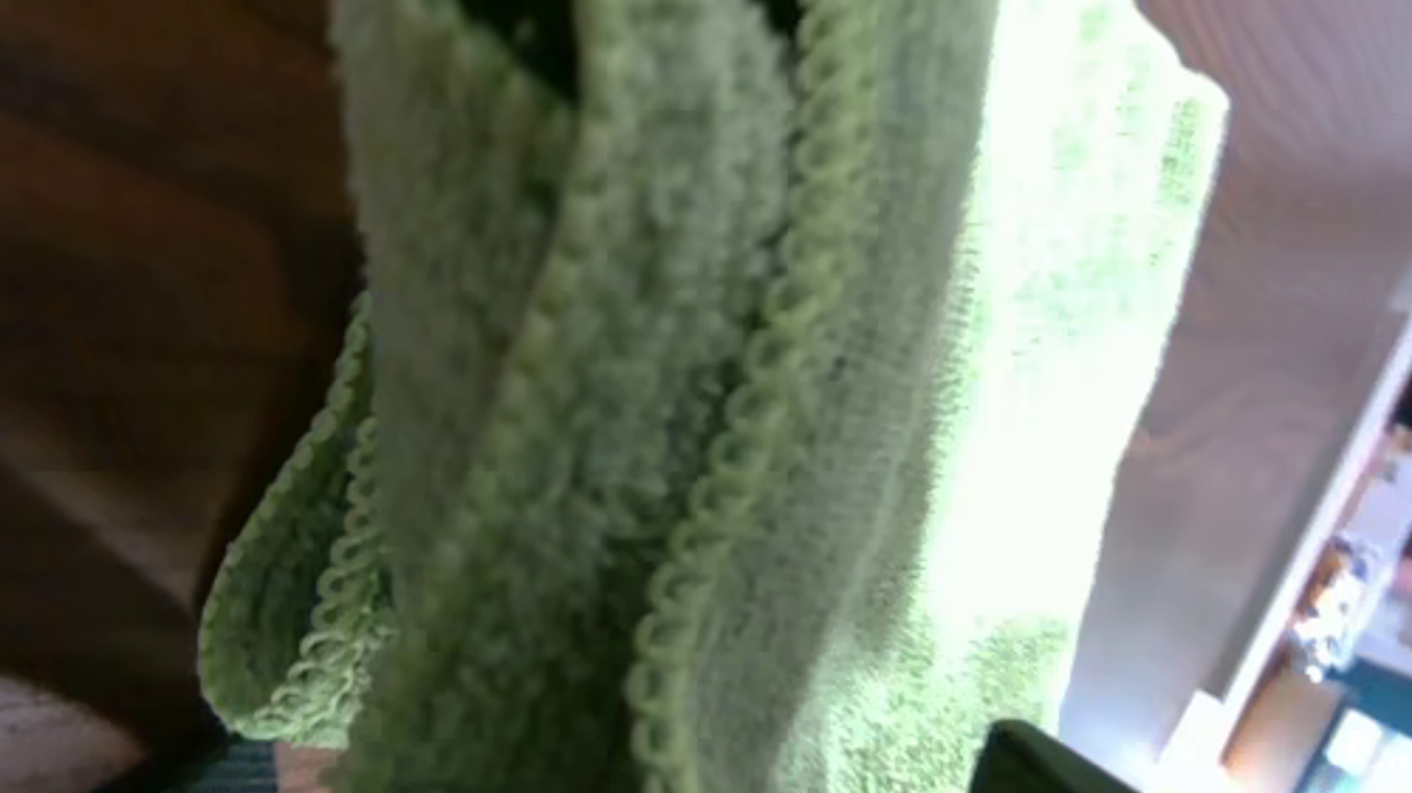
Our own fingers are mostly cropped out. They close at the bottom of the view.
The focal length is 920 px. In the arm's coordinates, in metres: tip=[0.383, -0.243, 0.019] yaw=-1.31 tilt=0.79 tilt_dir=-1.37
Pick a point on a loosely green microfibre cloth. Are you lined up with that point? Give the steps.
Loosely green microfibre cloth: at (659, 563)
Where the gripper would land if it went straight down: (440, 632)
Error right in the image ~ -0.010 m (measured parallel to the ground, though from here the point appears right of the landing spot)
Error up in the image ~ 0.038 m
Image right, in the arm's axes = (cos(yaw), sin(yaw)) = (cos(-1.31), sin(-1.31)) = (0.258, -0.966)
Image up, in the arm's axes = (-sin(yaw), cos(yaw)) = (0.966, 0.258)
Move = error right * image right + error up * image up = -0.010 * (0.258, -0.966) + 0.038 * (0.966, 0.258) = (0.034, 0.019) m
Target = tip + move = (0.383, -0.243) + (0.034, 0.019) = (0.417, -0.224) m
Length of the move = sqrt(0.034**2 + 0.019**2) = 0.039 m
Lined up (within 0.02 m)? 0.039 >= 0.02, so no
